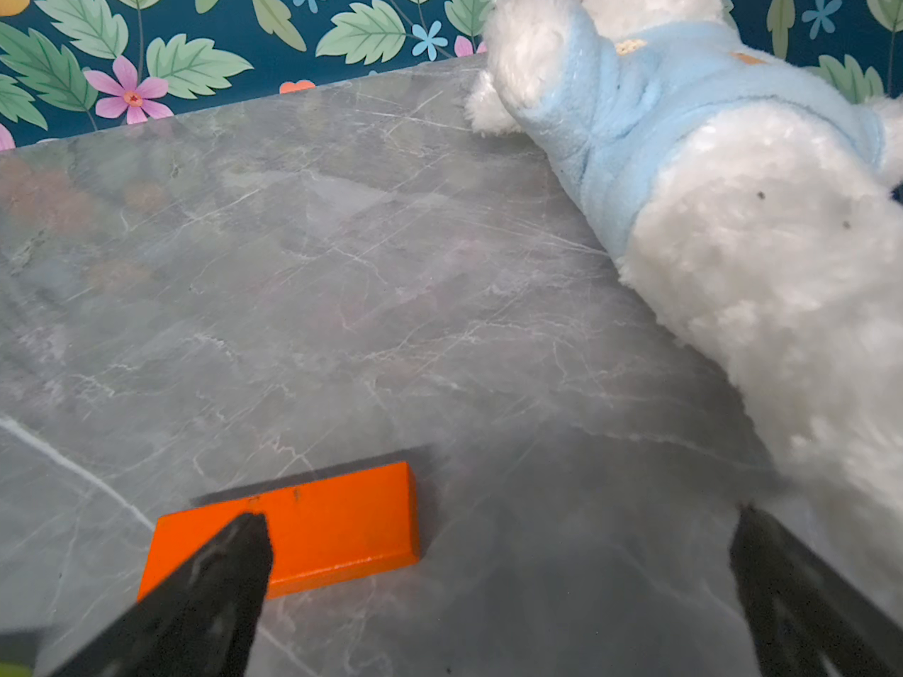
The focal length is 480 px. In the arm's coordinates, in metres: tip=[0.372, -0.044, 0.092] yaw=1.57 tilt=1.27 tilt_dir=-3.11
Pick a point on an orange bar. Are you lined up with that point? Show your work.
Orange bar: pixel (340, 523)
Spot straight below the gripper: (508, 638)
Gap right in the image ≈ -0.057 m
Gap up in the image ≈ 0.028 m
Image right, in the arm's axes = (cos(yaw), sin(yaw)) = (cos(1.57), sin(1.57)) = (0.001, 1.000)
Image up, in the arm's axes = (-sin(yaw), cos(yaw)) = (-1.000, 0.001)
Move = gap right · image right + gap up · image up = -0.057 · (0.001, 1.000) + 0.028 · (-1.000, 0.001) = (-0.028, -0.057) m
Target = tip + move = (0.372, -0.044) + (-0.028, -0.057) = (0.344, -0.101) m
Distance to move = √((-0.028)² + (-0.057)²) = 0.064 m
Lined up (within 0.02 m)? 0.064 ≥ 0.02, so no
